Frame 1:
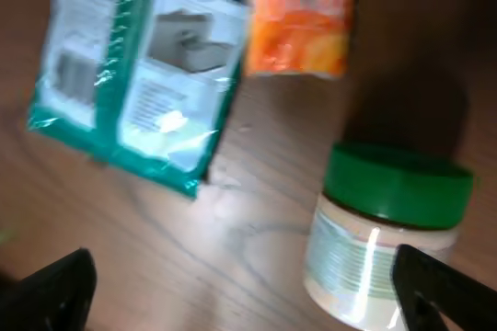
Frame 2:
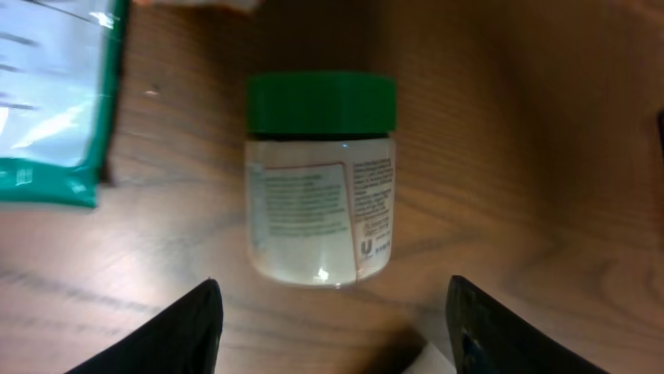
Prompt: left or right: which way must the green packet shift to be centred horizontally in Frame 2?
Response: right

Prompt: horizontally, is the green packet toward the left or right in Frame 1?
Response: left

